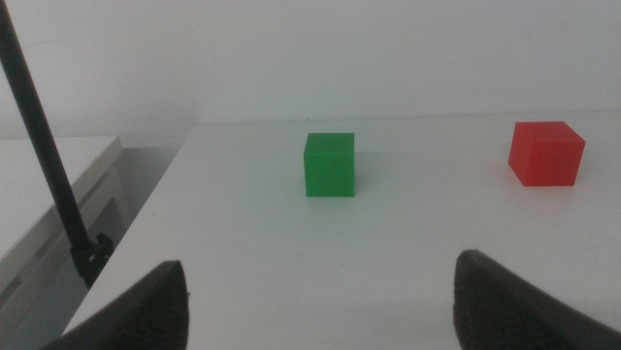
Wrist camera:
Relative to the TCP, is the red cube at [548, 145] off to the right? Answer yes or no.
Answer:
Yes.
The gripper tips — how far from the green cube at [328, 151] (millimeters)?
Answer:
340 mm.
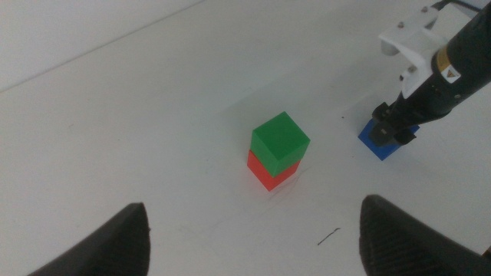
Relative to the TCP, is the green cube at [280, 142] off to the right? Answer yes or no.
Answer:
Yes.
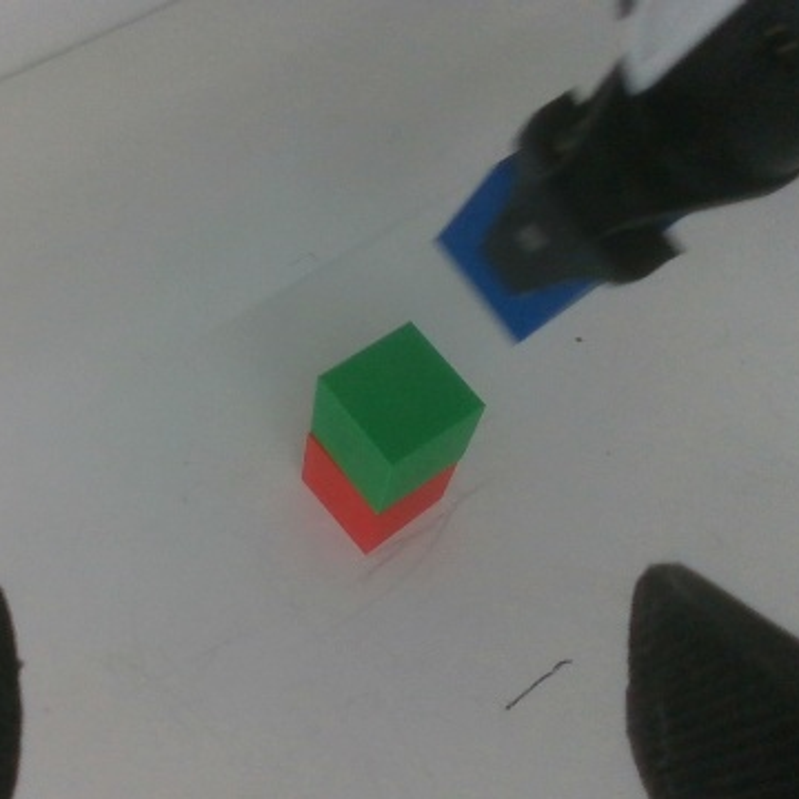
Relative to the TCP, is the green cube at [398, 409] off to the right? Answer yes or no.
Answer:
Yes.
